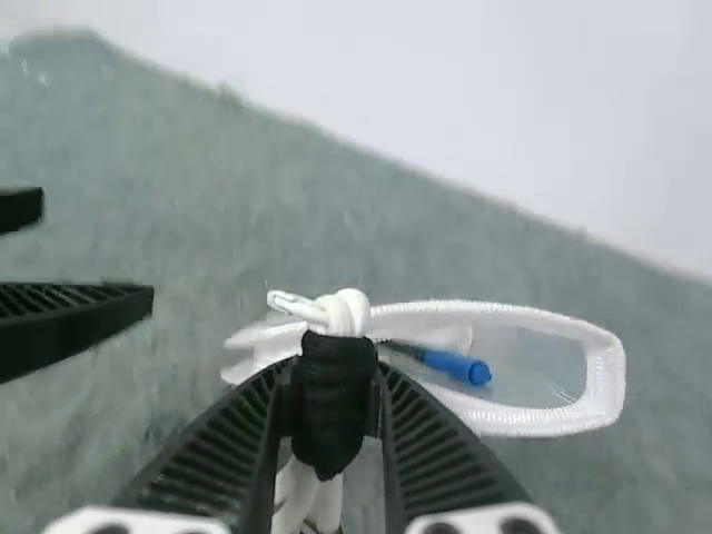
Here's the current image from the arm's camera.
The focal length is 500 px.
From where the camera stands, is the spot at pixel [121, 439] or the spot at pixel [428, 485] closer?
The spot at pixel [428, 485].
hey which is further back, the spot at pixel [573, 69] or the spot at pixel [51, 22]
The spot at pixel [51, 22].
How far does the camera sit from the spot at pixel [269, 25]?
Approx. 51.0 centimetres.
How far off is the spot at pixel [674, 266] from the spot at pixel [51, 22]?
Approx. 77.4 centimetres.
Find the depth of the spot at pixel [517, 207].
Approx. 49.6 centimetres.
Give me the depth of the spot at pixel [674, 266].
Approx. 47.8 centimetres.
